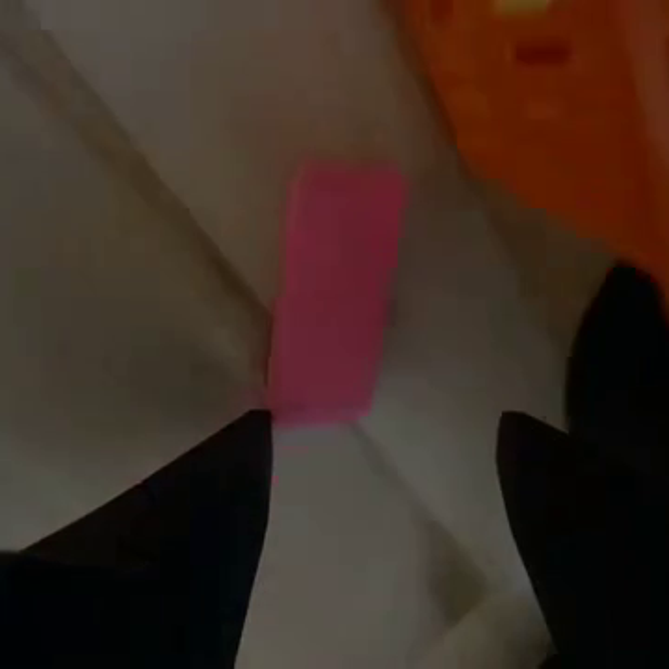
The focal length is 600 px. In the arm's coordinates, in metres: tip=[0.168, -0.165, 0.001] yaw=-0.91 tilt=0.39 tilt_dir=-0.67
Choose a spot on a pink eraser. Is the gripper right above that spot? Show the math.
Pink eraser: pixel (337, 288)
Going straight down, the gripper lands at: (357, 410)
Gap right in the image ≈ -0.005 m
Gap up in the image ≈ 0.026 m
Image right, in the arm's axes = (cos(yaw), sin(yaw)) = (cos(-0.91), sin(-0.91)) = (0.614, -0.790)
Image up, in the arm's axes = (-sin(yaw), cos(yaw)) = (0.790, 0.614)
Move = gap right · image right + gap up · image up = -0.005 · (0.614, -0.790) + 0.026 · (0.790, 0.614) = (0.017, 0.020) m
Goal = tip + move = (0.168, -0.165) + (0.017, 0.020) = (0.185, -0.145) m
Distance to move = √(0.017² + 0.020²) = 0.026 m
Lined up (within 0.02 m)? 0.026 ≥ 0.02, so no
